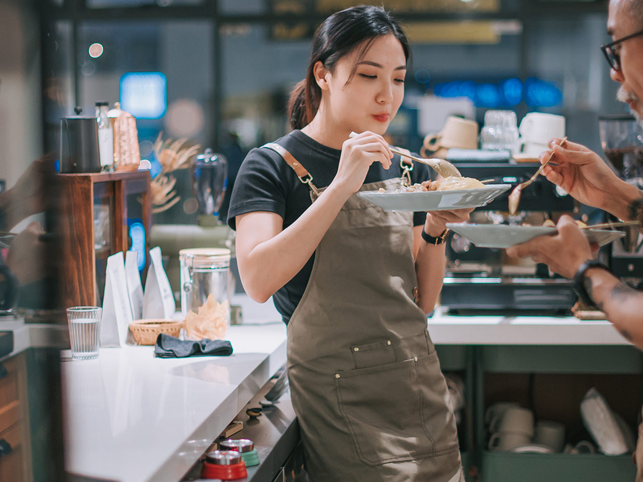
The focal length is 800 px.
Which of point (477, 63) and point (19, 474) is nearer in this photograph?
point (19, 474)

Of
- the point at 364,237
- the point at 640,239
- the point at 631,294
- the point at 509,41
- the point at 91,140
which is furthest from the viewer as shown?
the point at 509,41

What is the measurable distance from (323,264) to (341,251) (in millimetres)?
52

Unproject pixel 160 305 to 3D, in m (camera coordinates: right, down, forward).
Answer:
(-0.50, 0.20, 2.52)

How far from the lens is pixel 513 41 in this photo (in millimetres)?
4980

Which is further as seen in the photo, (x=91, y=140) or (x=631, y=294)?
(x=91, y=140)

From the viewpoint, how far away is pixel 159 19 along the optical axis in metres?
5.04

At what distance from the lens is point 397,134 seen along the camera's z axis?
5.45m

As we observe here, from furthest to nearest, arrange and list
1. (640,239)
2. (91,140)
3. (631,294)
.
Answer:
(640,239) > (91,140) > (631,294)

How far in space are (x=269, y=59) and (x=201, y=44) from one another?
18.9 inches

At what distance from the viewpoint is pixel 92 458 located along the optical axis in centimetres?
112

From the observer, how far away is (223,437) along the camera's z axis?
74.8 inches

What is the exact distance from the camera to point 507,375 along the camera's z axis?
3.26 metres

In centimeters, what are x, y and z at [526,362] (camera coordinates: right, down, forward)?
(75, 44, 294)

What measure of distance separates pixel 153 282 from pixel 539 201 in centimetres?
146

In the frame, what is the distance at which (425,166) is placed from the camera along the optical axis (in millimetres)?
2114

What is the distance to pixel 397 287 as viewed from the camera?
192cm

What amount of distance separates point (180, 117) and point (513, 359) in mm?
3516

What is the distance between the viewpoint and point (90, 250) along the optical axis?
86.7 inches

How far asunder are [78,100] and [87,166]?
1.37m

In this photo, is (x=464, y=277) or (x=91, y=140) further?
(x=464, y=277)

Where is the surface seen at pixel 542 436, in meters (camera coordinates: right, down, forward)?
(0.85, 0.75, 3.11)

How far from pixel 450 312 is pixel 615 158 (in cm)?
91
